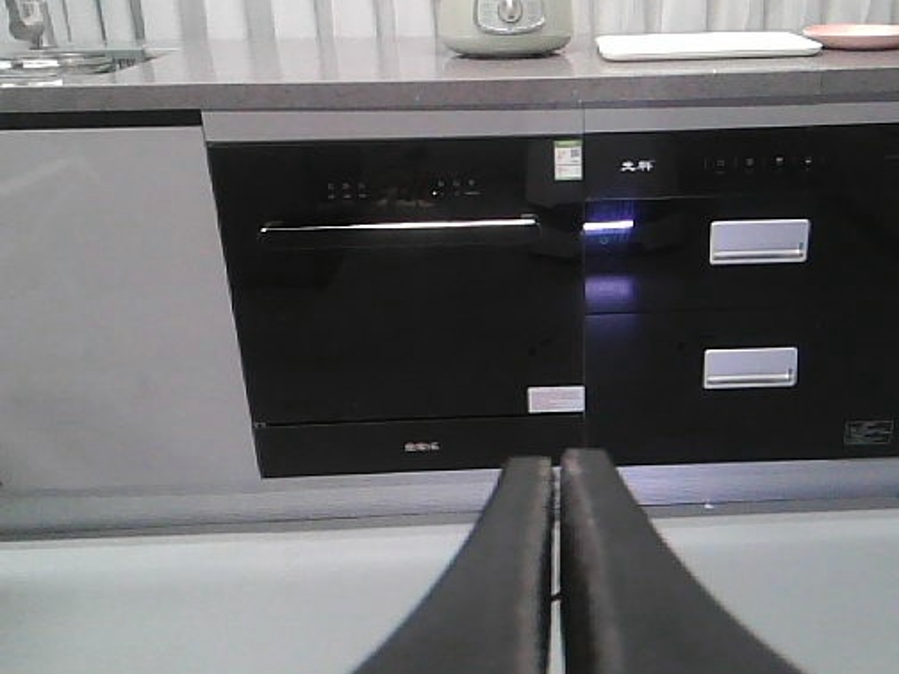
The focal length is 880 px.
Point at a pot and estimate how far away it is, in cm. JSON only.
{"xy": [493, 15], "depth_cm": 149.3}
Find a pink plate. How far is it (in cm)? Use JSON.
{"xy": [866, 38], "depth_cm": 152.2}
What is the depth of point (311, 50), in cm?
171.5
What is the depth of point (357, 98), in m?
1.354
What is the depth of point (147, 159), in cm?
136.9
